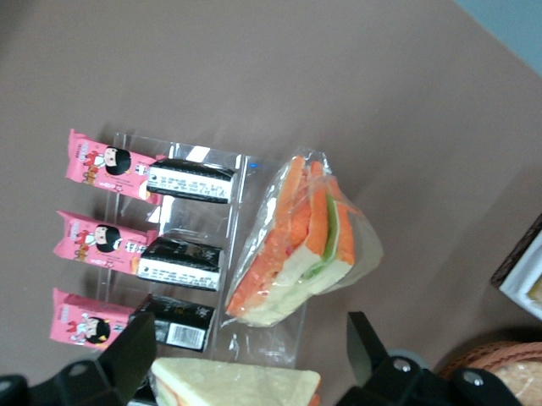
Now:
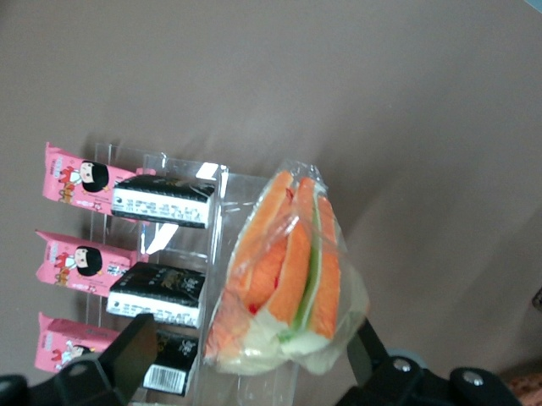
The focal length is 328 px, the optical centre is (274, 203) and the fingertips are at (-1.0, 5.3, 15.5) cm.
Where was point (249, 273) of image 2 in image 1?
[289, 221]
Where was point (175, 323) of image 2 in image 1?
[198, 286]
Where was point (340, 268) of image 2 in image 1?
[351, 224]
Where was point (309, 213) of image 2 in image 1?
[322, 186]
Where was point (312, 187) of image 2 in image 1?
[321, 168]
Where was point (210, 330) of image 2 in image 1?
[239, 281]
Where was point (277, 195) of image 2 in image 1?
[296, 173]
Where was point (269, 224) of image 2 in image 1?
[295, 192]
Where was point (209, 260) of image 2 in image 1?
[225, 234]
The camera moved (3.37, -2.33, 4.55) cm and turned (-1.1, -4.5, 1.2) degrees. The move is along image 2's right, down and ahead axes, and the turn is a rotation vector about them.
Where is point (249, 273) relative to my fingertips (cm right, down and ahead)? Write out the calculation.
Same point in image 1: (289, 221)
Lens distortion: small
With the camera's turn undone = (289, 221) rotated by (1.1, 4.5, -1.2) degrees = (315, 214)
Disparity in x = 315 - 249 = 66 px
Pixels from centre = 315 - 274 = 41 px
Depth = (focal length × move right - pixels from centre × move ahead) / disparity = (328 × 3.37 - 41 × 4.55) / 66 = (1105.36 - 186.55) / 66 = 918.81 / 66 = 13.9 cm
Right of the camera = (x - centre x) × depth / focal length = (249 - 274) × 13.9 / 328 = -1.1 cm
Down from the camera = (y - centre y) × depth / focal length = (273 - 203) × 13.9 / 328 = 3.0 cm
Offset = (right, down, depth) - fingertips = (-1.1, 3.0, 13.9) - (-1.0, 5.3, 15.5) = (-0.1, -2.3, -1.6) cm
Between the fingers? no
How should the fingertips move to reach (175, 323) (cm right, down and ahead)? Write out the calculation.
Same point in image 1: (198, 286)
Lens distortion: small
With the camera's turn undone = (198, 286) rotated by (1.1, 4.5, -1.2) degrees = (227, 279)
Disparity in x = 227 - 175 = 52 px
Pixels from centre = 227 - 274 = -47 px
Depth = (focal length × move right - pixels from centre × move ahead) / disparity = (328 × 3.37 - (-47) × 4.55) / 52 = (1105.36 - (-213.85)) / 52 = 1319.21 / 52 = 25.4 cm
Right of the camera = (x - centre x) × depth / focal length = (175 - 274) × 25.4 / 328 = -7.7 cm
Down from the camera = (y - centre y) × depth / focal length = (323 - 203) × 25.4 / 328 = 9.3 cm
Offset = (right, down, depth) - fingertips = (-7.7, 9.3, 25.4) - (-1.0, 5.3, 15.5) = (-6.7, 4.0, 9.9) cm
Between the fingers? no
